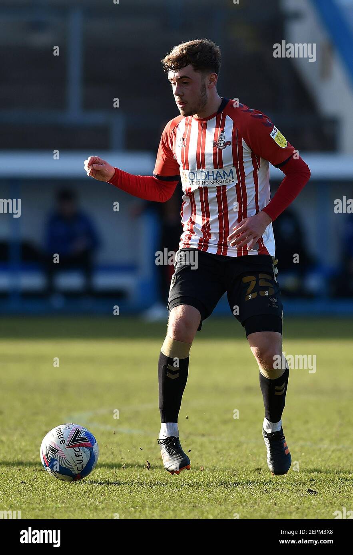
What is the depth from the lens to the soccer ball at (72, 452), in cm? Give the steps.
Opposite edges: (39, 452), (98, 452)
True span across the line of sight ≈ 28.6 cm
Span in pixels = 98 - 39 = 59 px
Focal length ≈ 820 px
Distance = focal length * true span / span in pixels = 820 * 28.6 / 59 = 397.5 cm
